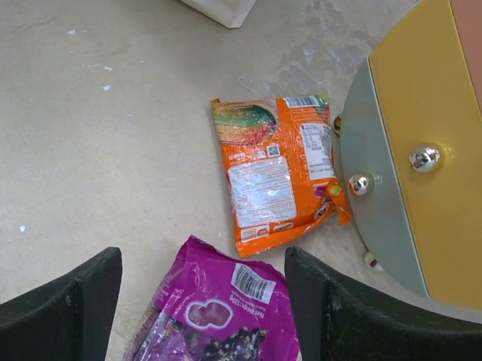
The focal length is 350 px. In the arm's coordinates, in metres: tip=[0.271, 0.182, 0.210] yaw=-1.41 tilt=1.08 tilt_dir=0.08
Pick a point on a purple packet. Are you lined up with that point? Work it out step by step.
Purple packet: pixel (217, 353)
Where the gripper would land if it went straight down: (175, 266)
Offset right in the picture ≈ 0.034 m
Offset up in the picture ≈ -0.069 m
Picture right, in the arm's axes = (cos(yaw), sin(yaw)) = (cos(-1.41), sin(-1.41)) = (0.160, -0.987)
Picture up, in the arm's axes = (-sin(yaw), cos(yaw)) = (0.987, 0.160)
Move = offset right × picture right + offset up × picture up = 0.034 × (0.160, -0.987) + (-0.069) × (0.987, 0.160) = (-0.063, -0.045) m
Goal = tip + move = (0.271, 0.182) + (-0.063, -0.045) = (0.208, 0.137) m
Length of the move = √((-0.063)² + (-0.045)²) = 0.077 m
Lined up (within 0.02 m)? 0.077 ≥ 0.02, so no
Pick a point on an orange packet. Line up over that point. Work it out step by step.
Orange packet: pixel (274, 172)
Where the gripper would land if it went straight down: (175, 266)
Offset right in the picture ≈ 0.097 m
Offset up in the picture ≈ 0.094 m
Picture right, in the arm's axes = (cos(yaw), sin(yaw)) = (cos(-1.41), sin(-1.41)) = (0.160, -0.987)
Picture up, in the arm's axes = (-sin(yaw), cos(yaw)) = (0.987, 0.160)
Move = offset right × picture right + offset up × picture up = 0.097 × (0.160, -0.987) + 0.094 × (0.987, 0.160) = (0.108, -0.081) m
Goal = tip + move = (0.271, 0.182) + (0.108, -0.081) = (0.379, 0.101) m
Length of the move = √(0.108² + (-0.081)²) = 0.135 m
Lined up before the move (within 0.02 m)? 0.135 ≥ 0.02, so no
